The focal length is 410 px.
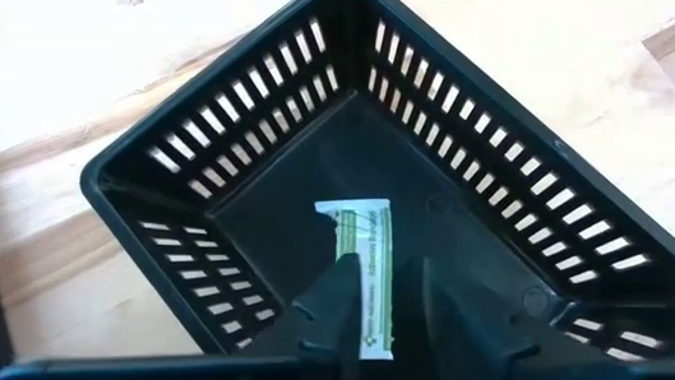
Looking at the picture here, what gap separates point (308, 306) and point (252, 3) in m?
0.17

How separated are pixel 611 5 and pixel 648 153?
0.07 metres

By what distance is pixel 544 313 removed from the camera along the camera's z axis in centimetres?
15.2

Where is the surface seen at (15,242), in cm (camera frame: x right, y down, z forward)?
(-13.8, 2.3, 18.3)

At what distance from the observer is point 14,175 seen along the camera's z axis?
0.19 metres

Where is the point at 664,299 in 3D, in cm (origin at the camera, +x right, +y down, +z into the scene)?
(9.6, 3.2, 11.4)

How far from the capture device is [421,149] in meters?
0.17

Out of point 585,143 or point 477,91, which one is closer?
point 477,91

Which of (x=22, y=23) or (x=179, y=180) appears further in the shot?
(x=22, y=23)

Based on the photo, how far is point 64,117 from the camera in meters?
0.20

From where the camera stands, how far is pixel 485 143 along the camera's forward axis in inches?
5.45

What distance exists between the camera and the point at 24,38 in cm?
21.1

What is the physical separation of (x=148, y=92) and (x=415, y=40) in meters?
0.13

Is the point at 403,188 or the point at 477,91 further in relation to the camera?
the point at 403,188

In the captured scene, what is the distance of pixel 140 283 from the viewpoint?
173 millimetres

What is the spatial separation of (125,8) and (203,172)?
11.2 cm

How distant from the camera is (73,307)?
0.17 meters

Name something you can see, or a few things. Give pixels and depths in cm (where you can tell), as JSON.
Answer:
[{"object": "black basket", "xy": [331, 160], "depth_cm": 17.5}, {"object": "pale green strip", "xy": [368, 268]}]
